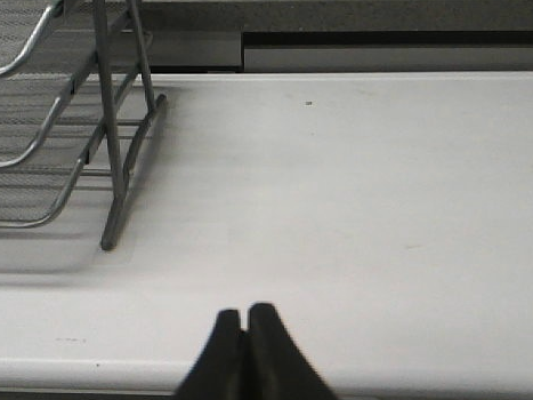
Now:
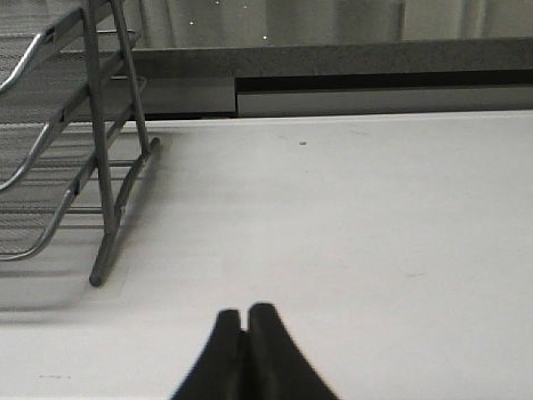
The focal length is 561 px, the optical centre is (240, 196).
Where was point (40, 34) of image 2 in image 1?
[50, 7]
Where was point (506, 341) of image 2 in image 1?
[495, 314]
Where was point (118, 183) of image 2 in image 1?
[126, 143]
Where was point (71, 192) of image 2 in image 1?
[81, 162]
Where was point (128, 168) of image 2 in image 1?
[136, 128]
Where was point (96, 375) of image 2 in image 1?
[109, 339]
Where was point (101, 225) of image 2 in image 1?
[110, 187]
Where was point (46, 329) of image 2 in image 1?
[60, 292]
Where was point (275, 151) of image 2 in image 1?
[281, 111]
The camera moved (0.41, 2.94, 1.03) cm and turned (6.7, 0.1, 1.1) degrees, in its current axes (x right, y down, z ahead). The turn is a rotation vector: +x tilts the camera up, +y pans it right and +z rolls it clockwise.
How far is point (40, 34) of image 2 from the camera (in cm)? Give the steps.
In image 1: (50, 7)
Lens distortion: small
With the camera's turn undone = (50, 7) rotated by (-6.7, -0.1, -1.1) degrees = (52, 81)
Parallax in y = 81 - 34 = 47 px
Pixels from centre = 81 - 196 = -115 px
Depth = (focal length * move down - pixels from centre * move ahead) / parallax = (561 * 2.94 - (-115) * 1.03) / 47 = (1649.34 - (-118.45)) / 47 = 1767.79 / 47 = 37.6 cm
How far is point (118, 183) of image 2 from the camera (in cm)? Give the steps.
In image 1: (126, 143)
Lens distortion: small
With the camera's turn undone = (126, 143) rotated by (-6.7, -0.1, -1.1) degrees = (125, 211)
Parallax in y = 211 - 183 = 28 px
Pixels from centre = 211 - 196 = 15 px
Depth = (focal length * move down - pixels from centre * move ahead) / parallax = (561 * 2.94 - 15 * 1.03) / 28 = (1649.34 - 15.45) / 28 = 1633.89 / 28 = 58.4 cm
